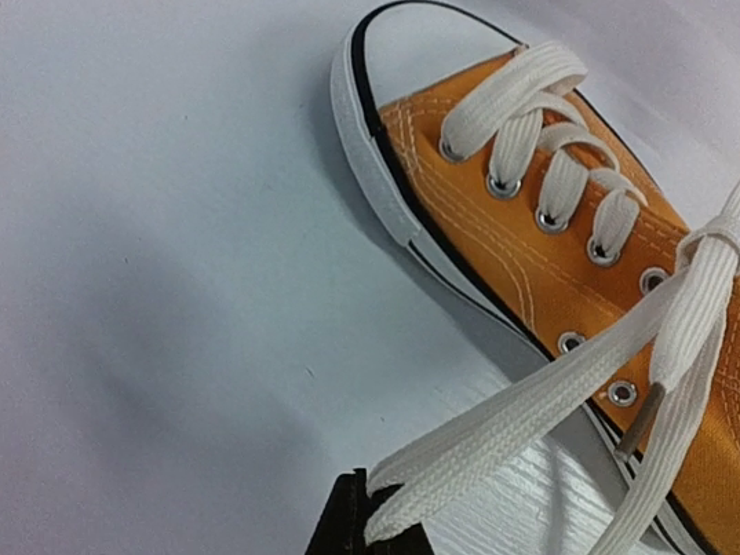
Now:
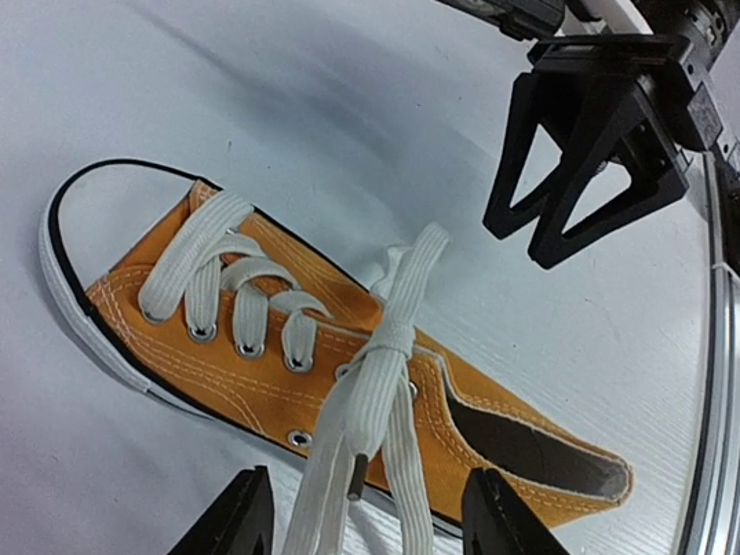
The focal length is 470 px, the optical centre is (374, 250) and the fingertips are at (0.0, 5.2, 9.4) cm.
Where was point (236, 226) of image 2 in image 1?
[561, 87]
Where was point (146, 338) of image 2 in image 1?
[435, 173]
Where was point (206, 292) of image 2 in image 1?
[520, 142]
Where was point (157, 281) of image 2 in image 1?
[473, 106]
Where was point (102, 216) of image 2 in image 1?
[413, 45]
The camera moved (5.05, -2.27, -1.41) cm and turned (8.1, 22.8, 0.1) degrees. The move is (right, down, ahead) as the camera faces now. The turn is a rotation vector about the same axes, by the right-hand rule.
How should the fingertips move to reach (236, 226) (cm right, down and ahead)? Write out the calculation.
In image 1: (561, 87)
Lens distortion: too large to triangulate
Depth ≈ 15.2 cm
Right of the camera = (x - centre x) * depth / focal length = (236 - 374) * 15.2 / 470 = -4.5 cm
Down from the camera = (y - centre y) * depth / focal length = (226 - 250) * 15.2 / 470 = -0.8 cm
Offset = (right, down, depth) - fingertips = (-4.5, -0.8, 15.2) - (0.0, 5.2, 9.4) = (-4.5, -6.0, 5.8) cm
Between the fingers? no
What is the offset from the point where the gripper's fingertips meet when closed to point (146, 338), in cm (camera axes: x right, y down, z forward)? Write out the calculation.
In image 1: (435, 173)
Lens distortion: too large to triangulate
Depth ≈ 14.1 cm
Right of the camera ≈ -7.5 cm
Down from the camera ≈ 2.9 cm
Offset = (right, down, depth) - fingertips = (-7.5, 2.9, 14.1) - (0.0, 5.2, 9.4) = (-7.5, -2.3, 4.7) cm
Between the fingers? no
